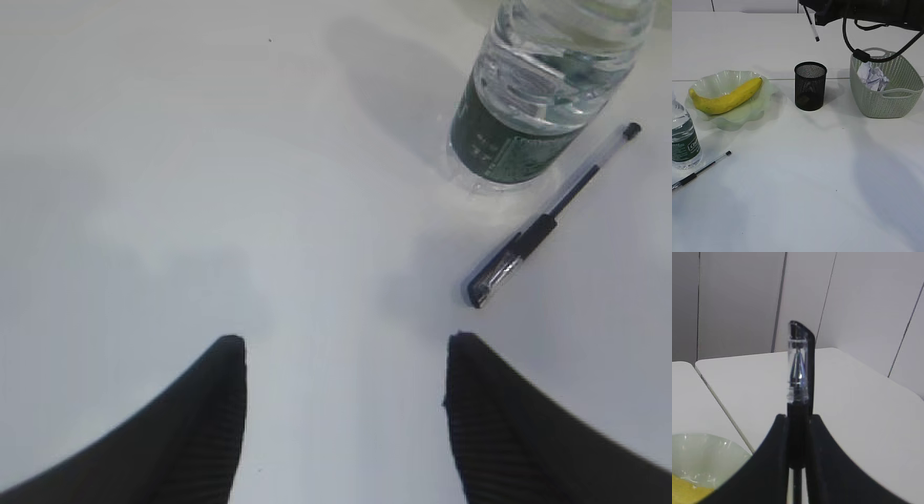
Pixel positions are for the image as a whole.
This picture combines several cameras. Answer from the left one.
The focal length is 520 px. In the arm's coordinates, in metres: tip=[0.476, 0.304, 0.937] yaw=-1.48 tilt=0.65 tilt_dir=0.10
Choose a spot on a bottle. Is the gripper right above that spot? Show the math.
Bottle: pixel (546, 85)
Going straight down, the gripper lands at: (343, 379)
Error right in the picture: about 0.078 m
Error up in the picture: about 0.109 m
Picture right, in the arm's axes = (cos(yaw), sin(yaw)) = (cos(-1.48), sin(-1.48)) = (0.091, -0.996)
Picture up, in the arm's axes = (-sin(yaw), cos(yaw)) = (0.996, 0.091)
Move = error right * picture right + error up * picture up = 0.078 * (0.091, -0.996) + 0.109 * (0.996, 0.091) = (0.116, -0.068) m
New position = tip + move = (0.476, 0.304) + (0.116, -0.068) = (0.592, 0.236) m
Distance to move = sqrt(0.116^2 + (-0.068)^2) = 0.134 m
Lined up (within 0.02 m)? 0.134 >= 0.02, so no
